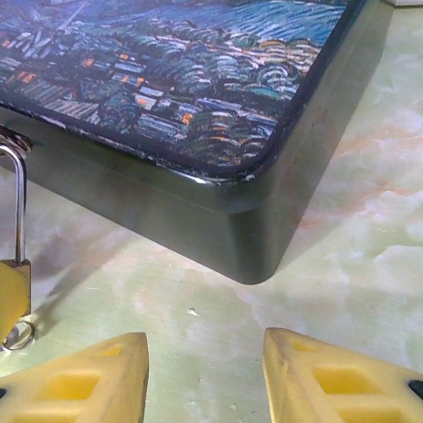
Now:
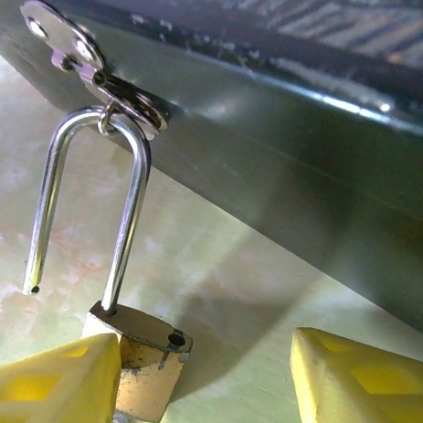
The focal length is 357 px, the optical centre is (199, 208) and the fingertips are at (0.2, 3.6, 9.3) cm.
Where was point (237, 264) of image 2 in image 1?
[69, 223]
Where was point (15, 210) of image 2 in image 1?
out of view
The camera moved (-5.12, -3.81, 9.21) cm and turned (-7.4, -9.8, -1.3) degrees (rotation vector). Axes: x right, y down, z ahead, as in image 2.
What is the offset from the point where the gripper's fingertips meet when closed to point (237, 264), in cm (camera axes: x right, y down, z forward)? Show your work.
In image 1: (69, 223)
Lens distortion: small
Corrected for the turn = (69, 223) rotated by (7.4, 9.8, 1.3) degrees = (135, 175)
Shift in x = 135 - 237 = -102 px
Pixels from centre = 135 - 199 = -64 px
Depth = (focal length · move right - pixels from centre · move ahead) / shift = (357 · (-5.12) - (-64) · 9.21) / (-102) = (-1827.84 - (-589.44)) / (-102) = -1238.4 / (-102) = 12.1 cm
Right of the camera = (x - centre x) · depth / focal length = (237 - 199) · 12.1 / 357 = 1.3 cm
Down from the camera = (y - centre y) · depth / focal length = (264 - 208) · 12.1 / 357 = 1.9 cm
From the fingertips = (right, down, depth) - fingertips = (1.3, 1.9, 12.1) - (0.2, 3.6, 9.3) = (1.1, -1.7, 2.8) cm
Would closing now pinch that exact spot? no
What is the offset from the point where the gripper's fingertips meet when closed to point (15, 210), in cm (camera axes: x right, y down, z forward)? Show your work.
In image 1: out of view, so can't triangulate
Estimated depth ≈ 16.4 cm
Right of the camera = (x - centre x) · depth / focal length = (15 - 199) · 16.4 / 357 = -8.5 cm
Down from the camera = (y - centre y) · depth / focal length = (210 - 208) · 16.4 / 357 = 0.1 cm
From the fingertips = (right, down, depth) - fingertips = (-8.5, 0.1, 16.4) - (0.2, 3.6, 9.3) = (-8.7, -3.5, 7.1) cm
Would closing now pinch that exact spot? no
